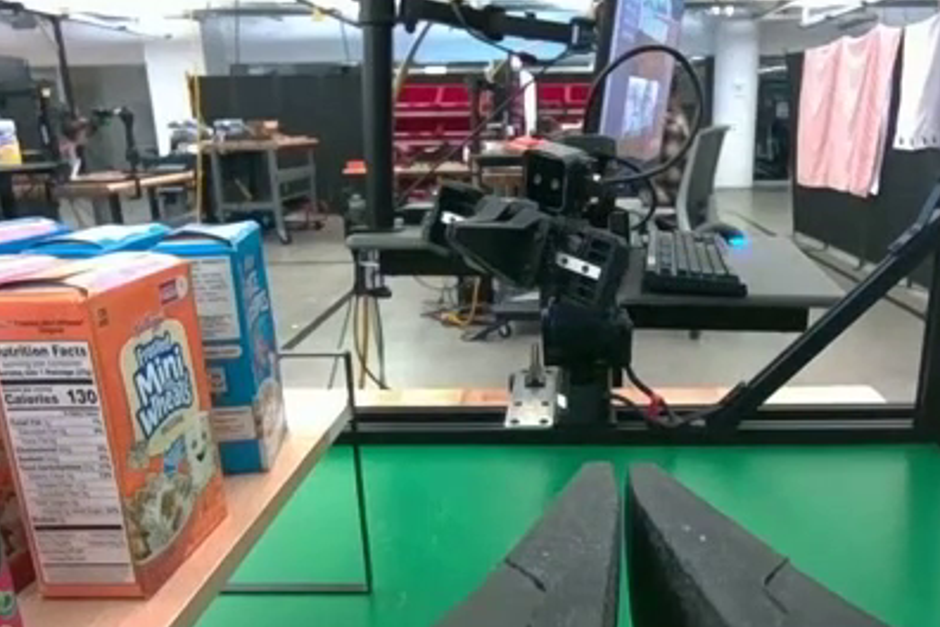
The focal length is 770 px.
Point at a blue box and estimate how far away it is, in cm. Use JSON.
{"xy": [219, 248], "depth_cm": 36.0}
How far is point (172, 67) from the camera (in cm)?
478.8
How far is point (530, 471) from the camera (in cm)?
73.5
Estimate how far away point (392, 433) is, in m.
0.802
